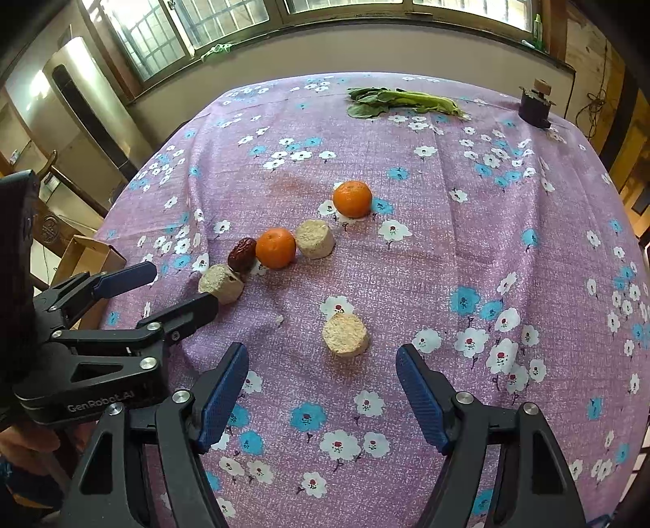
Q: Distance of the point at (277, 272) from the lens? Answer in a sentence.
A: From the viewpoint of this photo, the point at (277, 272) is 0.209 m away.
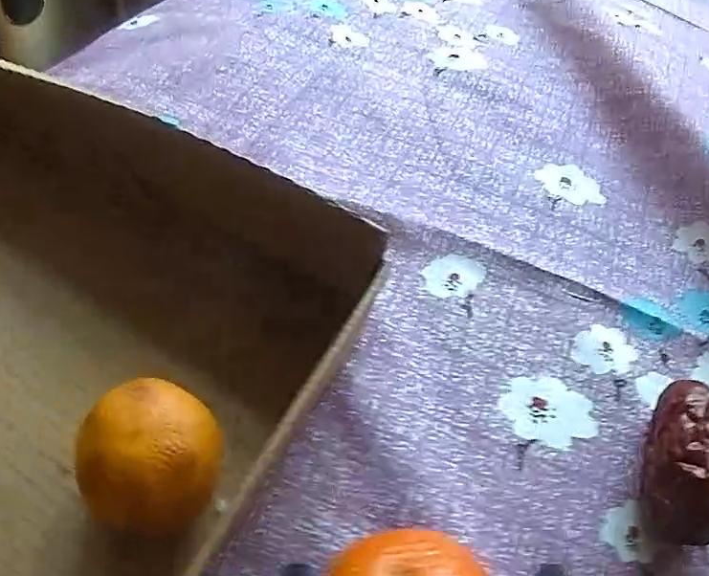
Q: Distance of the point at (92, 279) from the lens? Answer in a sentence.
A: From the viewpoint of this photo, the point at (92, 279) is 0.161 m away.
